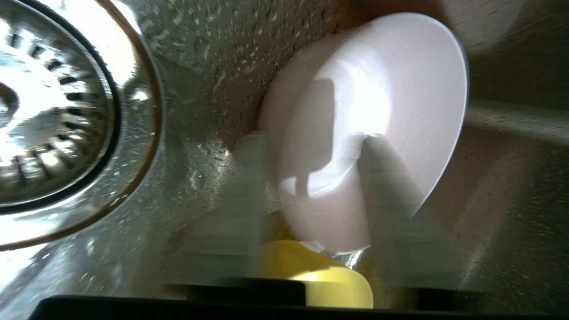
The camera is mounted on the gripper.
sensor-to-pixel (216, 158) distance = 16.7 centimetres
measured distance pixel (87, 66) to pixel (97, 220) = 7.3 centimetres
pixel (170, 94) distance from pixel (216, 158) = 4.4 centimetres
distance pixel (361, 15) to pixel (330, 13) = 2.4 centimetres
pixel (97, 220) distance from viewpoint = 14.1 centimetres
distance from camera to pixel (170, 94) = 14.2 centimetres
